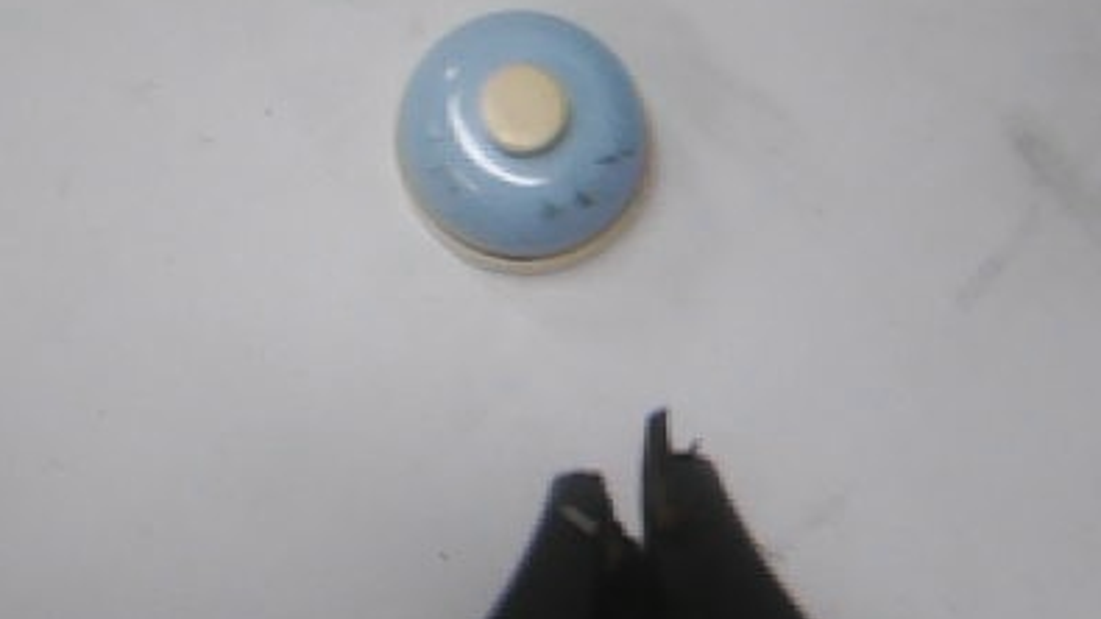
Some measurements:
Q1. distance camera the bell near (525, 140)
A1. About 29.8 cm from the camera.

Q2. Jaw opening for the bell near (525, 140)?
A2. Close to 5.6 cm.

